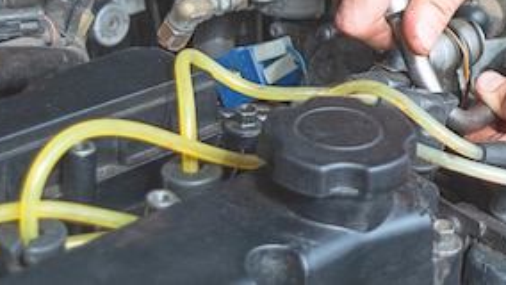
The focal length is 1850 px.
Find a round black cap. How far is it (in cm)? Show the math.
Position in the image: (337, 148)
Edge pixels: (259, 146), (414, 150)
Apparent span = sqrt((414 - 259)**2 + (150 - 146)**2) = 155 px
Physical span ~ 6.7 cm
Distance = focal length * physical span / apparent span = 1850 * 6.7 / 155 = 80.0 cm
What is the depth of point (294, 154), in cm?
79.1
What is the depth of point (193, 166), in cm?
85.7
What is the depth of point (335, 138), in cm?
80.5
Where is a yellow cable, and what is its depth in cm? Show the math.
Position in the image: (303, 95)
Edge pixels: (175, 81), (481, 152)
Apparent span = sqrt((481 - 175)**2 + (152 - 81)**2) = 314 px
Physical span ~ 14.9 cm
Distance = focal length * physical span / apparent span = 1850 * 14.9 / 314 = 87.8 cm
